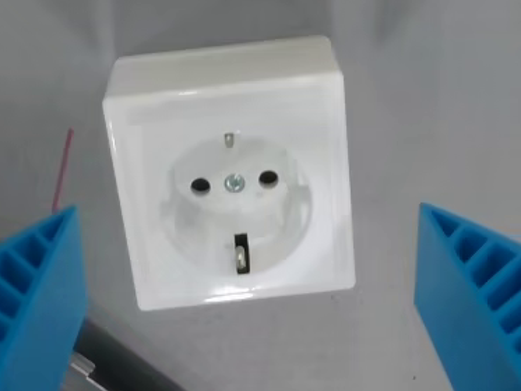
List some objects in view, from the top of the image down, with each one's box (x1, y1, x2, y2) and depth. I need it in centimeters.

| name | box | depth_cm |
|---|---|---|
| white power socket | [103, 36, 355, 310] | 23.2 |
| metal screw | [223, 173, 246, 193] | 23.6 |

